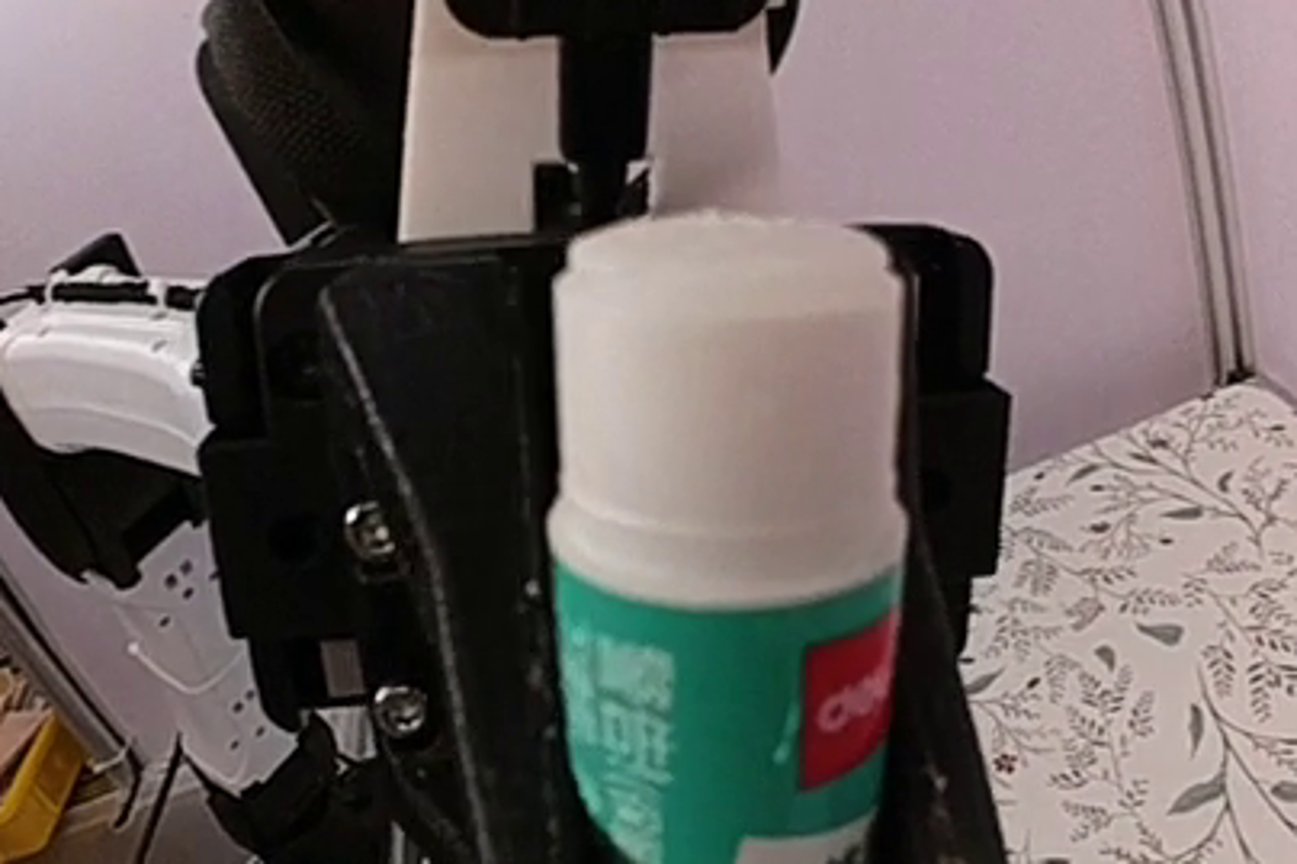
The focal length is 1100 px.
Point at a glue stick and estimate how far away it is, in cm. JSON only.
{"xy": [727, 521], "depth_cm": 5.2}
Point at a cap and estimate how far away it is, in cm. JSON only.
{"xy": [727, 345], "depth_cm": 4.8}
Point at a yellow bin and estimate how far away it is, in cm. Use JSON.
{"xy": [20, 827], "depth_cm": 80.2}
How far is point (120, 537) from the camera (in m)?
0.422
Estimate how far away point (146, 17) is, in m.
0.597
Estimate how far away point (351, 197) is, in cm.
17.8
